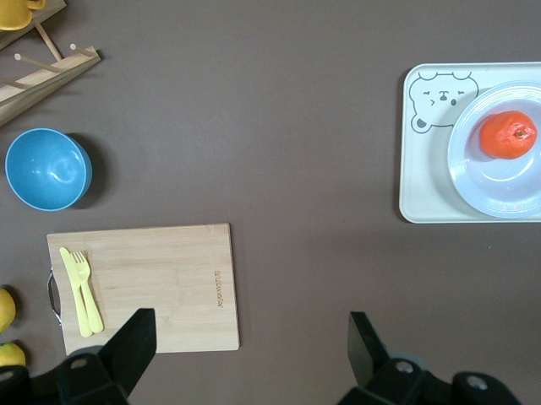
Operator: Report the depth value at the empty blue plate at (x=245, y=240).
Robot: I'd need a view that shows the empty blue plate, and this one doesn't.
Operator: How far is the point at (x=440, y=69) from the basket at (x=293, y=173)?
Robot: This photo doesn't show any basket.
